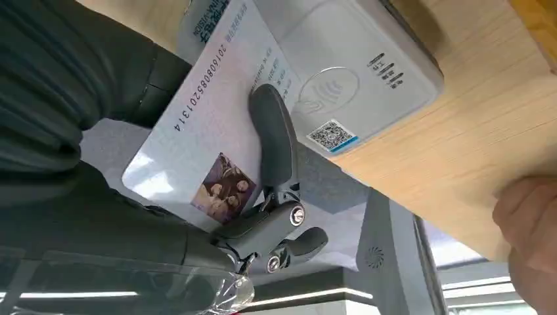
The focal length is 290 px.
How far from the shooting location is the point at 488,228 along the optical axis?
35.9 centimetres

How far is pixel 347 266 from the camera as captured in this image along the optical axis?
11.262 feet
